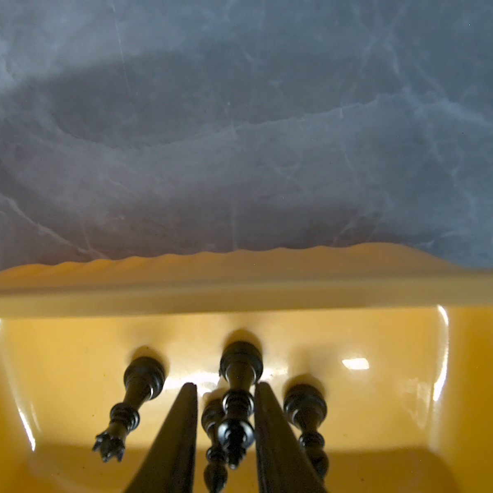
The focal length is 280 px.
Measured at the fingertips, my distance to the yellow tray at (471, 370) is 10.2 centimeters.
